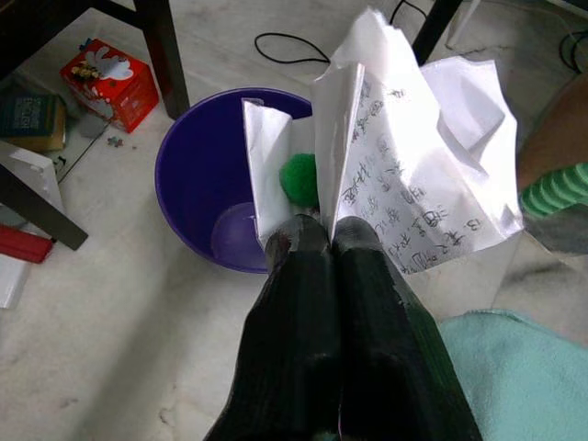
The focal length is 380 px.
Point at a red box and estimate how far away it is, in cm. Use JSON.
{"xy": [113, 83], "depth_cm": 76.5}
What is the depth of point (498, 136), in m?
0.125
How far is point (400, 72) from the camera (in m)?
0.110
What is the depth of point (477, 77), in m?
0.124
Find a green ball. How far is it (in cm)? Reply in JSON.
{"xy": [299, 172], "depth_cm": 12.0}
